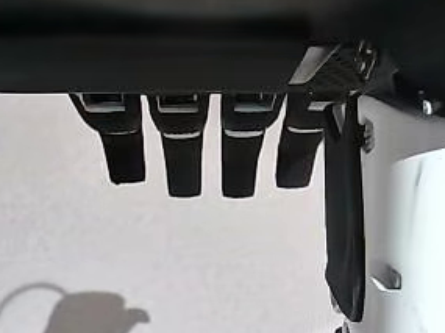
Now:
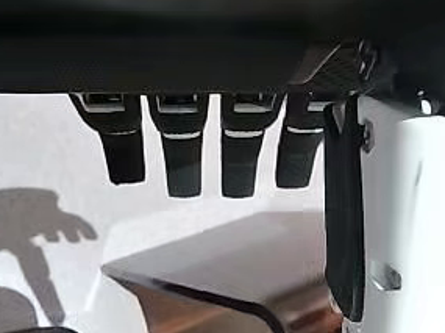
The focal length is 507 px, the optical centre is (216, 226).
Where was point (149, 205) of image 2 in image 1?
out of view
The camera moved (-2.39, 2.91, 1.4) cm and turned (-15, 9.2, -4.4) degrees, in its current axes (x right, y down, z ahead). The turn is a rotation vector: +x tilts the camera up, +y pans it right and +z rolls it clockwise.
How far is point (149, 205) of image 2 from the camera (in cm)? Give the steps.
Match in image 1: out of view, so can't triangulate
Depth by eye: about 64.8 cm
